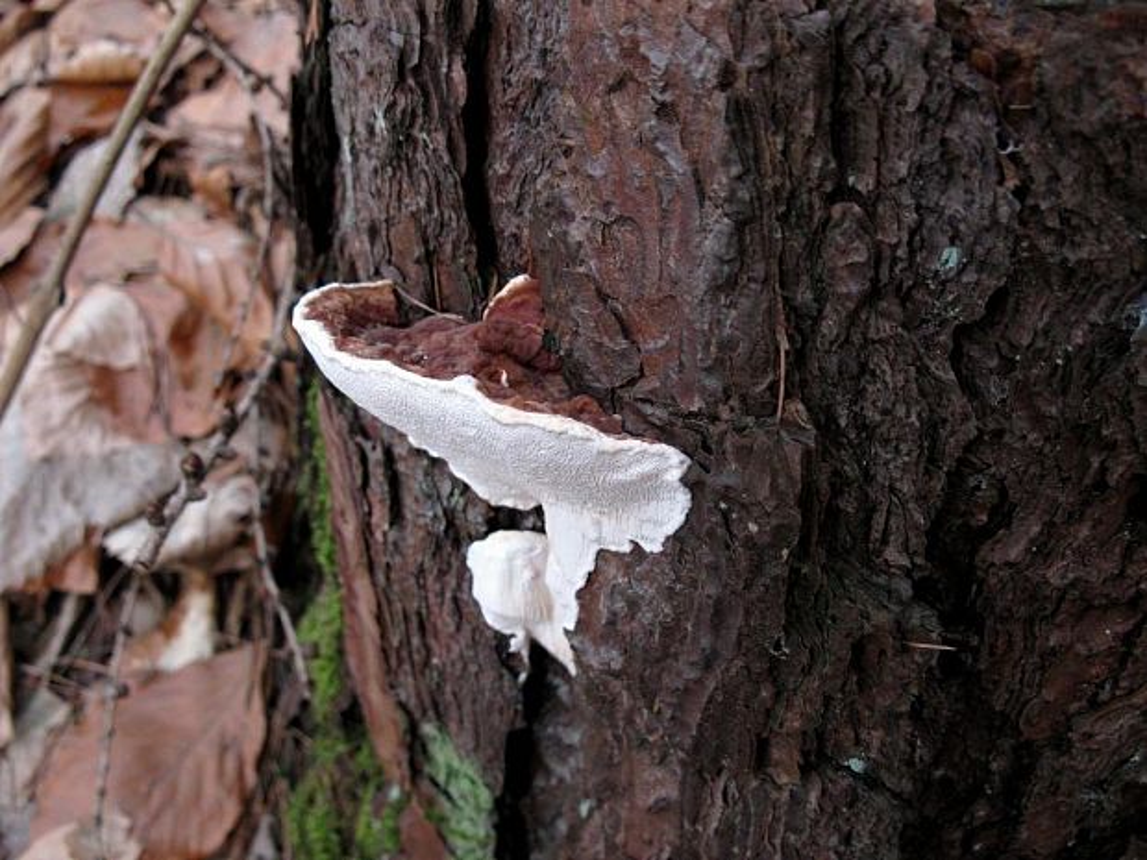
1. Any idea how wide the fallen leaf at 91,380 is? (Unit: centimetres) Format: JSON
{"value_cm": 4.8}
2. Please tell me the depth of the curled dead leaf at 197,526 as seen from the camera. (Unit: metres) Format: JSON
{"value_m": 0.352}
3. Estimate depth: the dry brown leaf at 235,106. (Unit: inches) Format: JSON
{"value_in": 16.3}
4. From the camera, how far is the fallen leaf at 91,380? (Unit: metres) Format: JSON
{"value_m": 0.362}
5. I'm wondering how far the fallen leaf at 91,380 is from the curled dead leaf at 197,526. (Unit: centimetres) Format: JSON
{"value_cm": 5.2}
